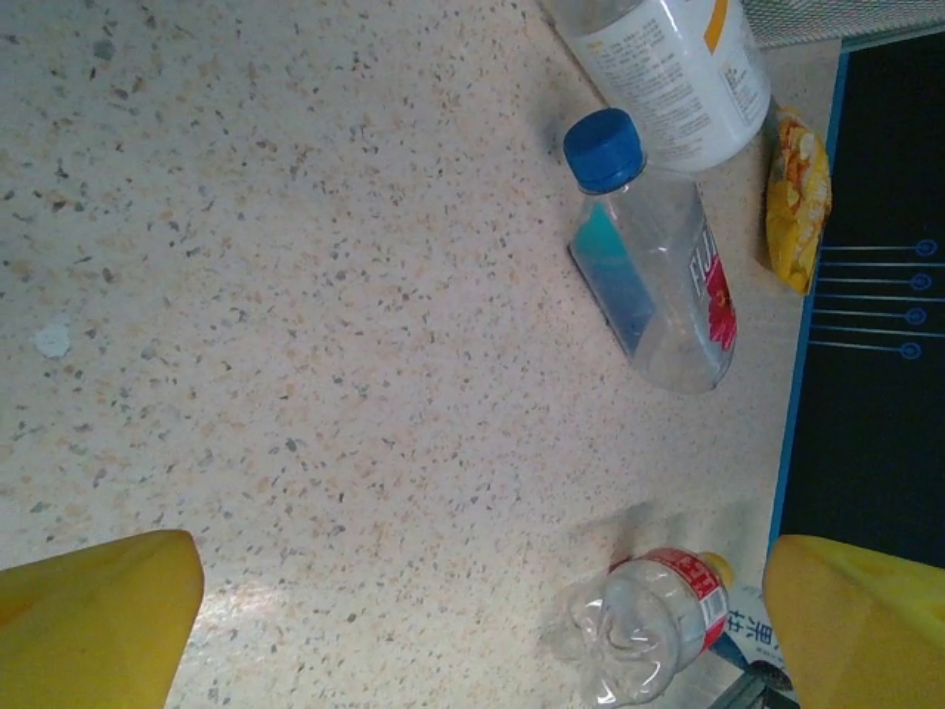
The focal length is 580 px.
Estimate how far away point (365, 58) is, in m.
0.190
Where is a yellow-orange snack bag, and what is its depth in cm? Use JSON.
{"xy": [799, 180], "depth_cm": 46.5}
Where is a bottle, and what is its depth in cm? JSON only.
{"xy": [644, 251], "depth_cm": 25.3}
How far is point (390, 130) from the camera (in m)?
0.200
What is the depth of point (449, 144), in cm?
22.1
